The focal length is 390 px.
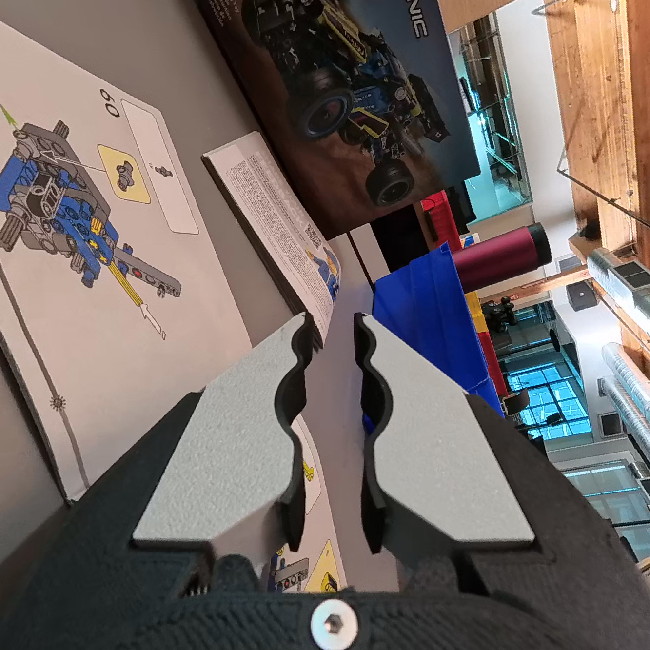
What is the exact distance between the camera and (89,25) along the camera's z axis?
0.170 m

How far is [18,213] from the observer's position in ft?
0.364

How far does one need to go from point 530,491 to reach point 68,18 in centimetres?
21.9

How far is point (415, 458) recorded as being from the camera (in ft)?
0.247

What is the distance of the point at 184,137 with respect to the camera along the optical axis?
0.209m

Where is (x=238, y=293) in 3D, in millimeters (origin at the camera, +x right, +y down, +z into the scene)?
(-44, -15, 206)

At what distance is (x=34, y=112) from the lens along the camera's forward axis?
0.127 m

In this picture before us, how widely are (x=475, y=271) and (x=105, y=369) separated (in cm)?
49.9

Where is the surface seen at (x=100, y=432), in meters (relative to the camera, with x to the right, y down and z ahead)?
(-0.063, 0.031, 0.110)

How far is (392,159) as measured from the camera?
31.5 centimetres

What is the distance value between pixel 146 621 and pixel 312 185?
1.063 ft

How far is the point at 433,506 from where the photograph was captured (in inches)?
2.59

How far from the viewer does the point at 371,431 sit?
1.007ft

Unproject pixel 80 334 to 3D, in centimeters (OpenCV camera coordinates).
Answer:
(-7.0, 0.3, 11.6)

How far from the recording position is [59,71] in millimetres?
143
